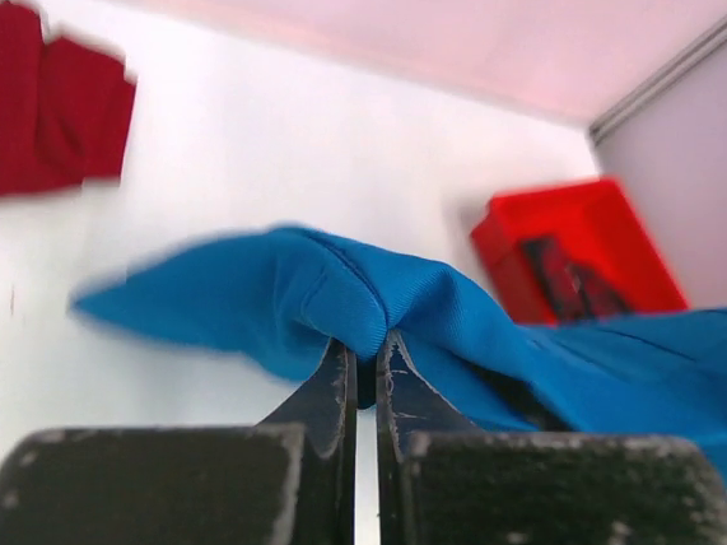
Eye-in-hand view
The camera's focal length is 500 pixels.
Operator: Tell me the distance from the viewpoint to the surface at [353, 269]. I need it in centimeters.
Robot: about 14.6 centimeters
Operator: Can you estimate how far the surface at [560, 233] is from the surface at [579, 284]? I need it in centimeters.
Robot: about 16.4 centimeters
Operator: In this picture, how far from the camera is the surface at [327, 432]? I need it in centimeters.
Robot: about 7.6 centimeters
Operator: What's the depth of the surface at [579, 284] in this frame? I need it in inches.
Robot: about 25.0 inches
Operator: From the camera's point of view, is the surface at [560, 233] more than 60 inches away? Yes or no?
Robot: no
